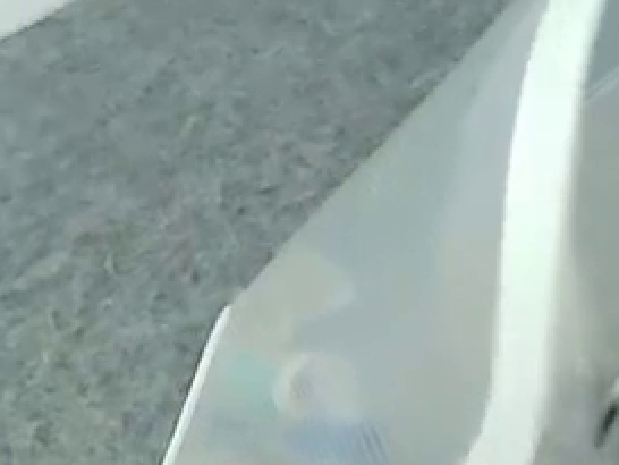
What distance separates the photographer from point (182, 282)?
1.227 feet

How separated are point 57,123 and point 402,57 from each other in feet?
0.489

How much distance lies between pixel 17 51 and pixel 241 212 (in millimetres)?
164

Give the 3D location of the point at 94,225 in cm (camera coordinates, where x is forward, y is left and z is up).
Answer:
(40.1, 8.5, 0.3)

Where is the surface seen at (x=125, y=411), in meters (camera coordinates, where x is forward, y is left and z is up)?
(0.343, 0.063, -0.061)

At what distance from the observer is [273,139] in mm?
410

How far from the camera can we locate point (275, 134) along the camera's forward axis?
1.351 ft

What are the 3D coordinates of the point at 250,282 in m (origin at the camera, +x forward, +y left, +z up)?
(0.367, 0.021, -0.018)

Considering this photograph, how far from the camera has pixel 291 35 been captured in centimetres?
44.7

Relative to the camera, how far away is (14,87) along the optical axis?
18.30 inches

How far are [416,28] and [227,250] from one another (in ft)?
0.422

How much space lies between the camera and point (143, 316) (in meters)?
0.367

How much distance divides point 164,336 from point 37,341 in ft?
0.163

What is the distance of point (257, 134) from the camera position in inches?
16.30

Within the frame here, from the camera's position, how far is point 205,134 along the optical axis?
0.420 meters

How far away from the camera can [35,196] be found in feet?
1.370
